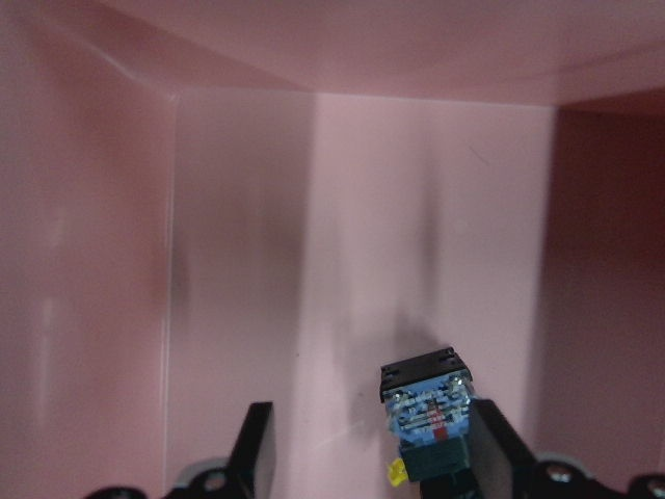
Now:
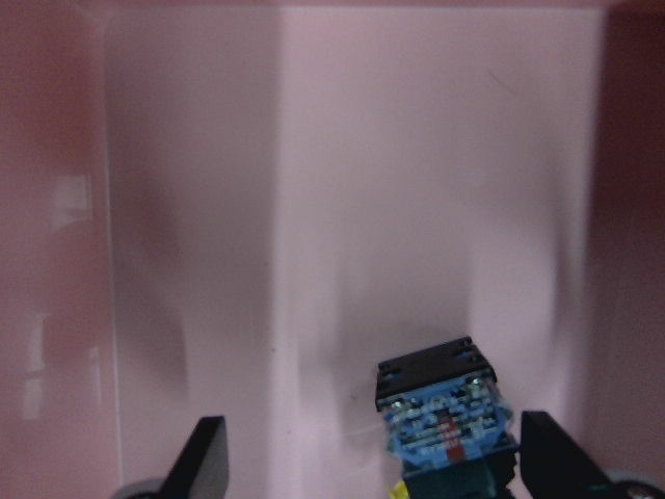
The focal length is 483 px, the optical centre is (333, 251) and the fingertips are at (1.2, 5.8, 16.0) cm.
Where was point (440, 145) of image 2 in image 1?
[431, 201]
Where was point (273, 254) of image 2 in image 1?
[301, 278]
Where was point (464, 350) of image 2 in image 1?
[448, 357]
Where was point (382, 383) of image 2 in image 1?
[385, 380]
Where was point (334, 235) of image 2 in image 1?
[348, 265]
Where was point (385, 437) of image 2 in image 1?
[388, 421]
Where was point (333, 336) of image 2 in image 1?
[345, 344]
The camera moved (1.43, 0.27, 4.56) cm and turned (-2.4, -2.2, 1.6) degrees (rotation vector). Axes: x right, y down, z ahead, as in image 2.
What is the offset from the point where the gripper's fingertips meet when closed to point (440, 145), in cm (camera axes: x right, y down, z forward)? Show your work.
Same point in image 1: (431, 201)
Lens distortion: small
With the camera's turn undone = (431, 201) rotated by (2.4, 2.2, -1.6) degrees = (449, 177)
Disparity in y = 177 - 145 = 32 px
Pixels from centre = 177 - 251 = -74 px
Depth = (focal length × move down - pixels from centre × move ahead) / disparity = (483 × 0.27 - (-74) × 4.56) / 32 = (130.41 - (-337.44)) / 32 = 467.85 / 32 = 14.6 cm
Right of the camera = (x - centre x) × depth / focal length = (440 - 333) × 14.6 / 483 = 3.2 cm
Down from the camera = (y - centre y) × depth / focal length = (145 - 251) × 14.6 / 483 = -3.2 cm
From the fingertips = (right, down, depth) - fingertips = (3.2, -3.2, 14.6) - (1.2, 5.8, 16.0) = (2.0, -9.0, -1.4) cm
Between the fingers? no
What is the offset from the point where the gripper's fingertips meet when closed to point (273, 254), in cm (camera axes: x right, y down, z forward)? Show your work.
Same point in image 1: (301, 278)
Lens distortion: small
With the camera's turn undone = (301, 278) rotated by (2.4, 2.2, -1.6) degrees = (320, 258)
Disparity in x = 320 - 273 = 47 px
Pixels from centre = 320 - 333 = -13 px
Depth = (focal length × move right - pixels from centre × move ahead) / disparity = (483 × 1.43 - (-13) × 4.56) / 47 = (690.69 - (-59.28)) / 47 = 749.97 / 47 = 16.0 cm
Right of the camera = (x - centre x) × depth / focal length = (273 - 333) × 16.0 / 483 = -2.0 cm
Down from the camera = (y - centre y) × depth / focal length = (254 - 251) × 16.0 / 483 = 0.1 cm
From the fingertips = (right, down, depth) - fingertips = (-2.0, 0.1, 16.0) - (1.2, 5.8, 16.0) = (-3.2, -5.7, 0.0) cm
Between the fingers? no
